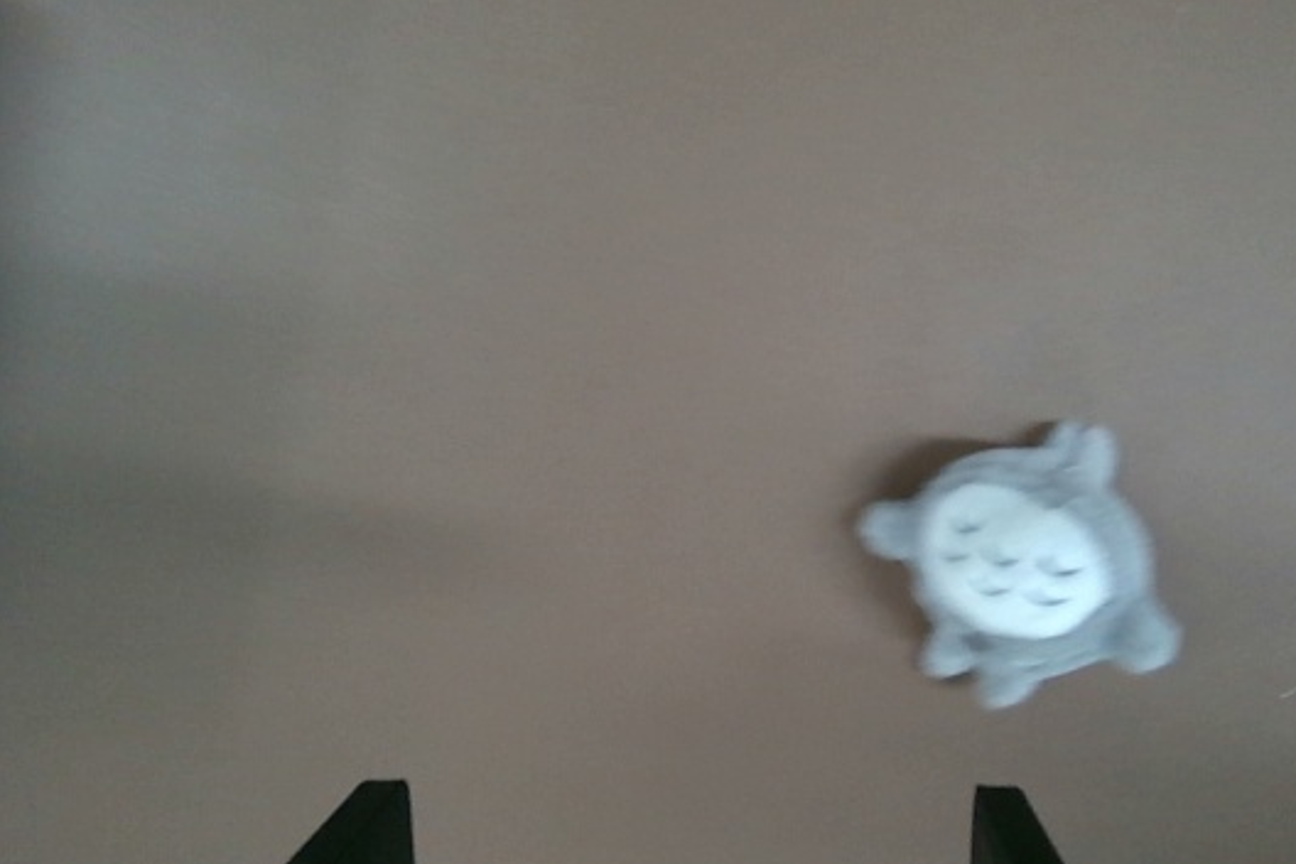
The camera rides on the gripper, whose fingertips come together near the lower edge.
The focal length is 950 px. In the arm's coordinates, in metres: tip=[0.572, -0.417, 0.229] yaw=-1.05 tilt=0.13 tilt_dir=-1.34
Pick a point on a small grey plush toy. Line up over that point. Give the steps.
Small grey plush toy: at (1024, 553)
Spot straight below the gripper: (659, 562)
Error right in the picture ≈ 0.130 m
Error up in the picture ≈ 0.011 m
Picture right, in the arm's axes = (cos(yaw), sin(yaw)) = (cos(-1.05), sin(-1.05)) = (0.498, -0.867)
Picture up, in the arm's axes = (-sin(yaw), cos(yaw)) = (0.867, 0.498)
Move = error right * picture right + error up * picture up = 0.130 * (0.498, -0.867) + 0.011 * (0.867, 0.498) = (0.074, -0.107) m
Goal = tip + move = (0.572, -0.417) + (0.074, -0.107) = (0.646, -0.524) m
Length of the move = sqrt(0.074^2 + (-0.107)^2) = 0.130 m
Already lined up (within 0.02 m)? 0.130 >= 0.02, so no
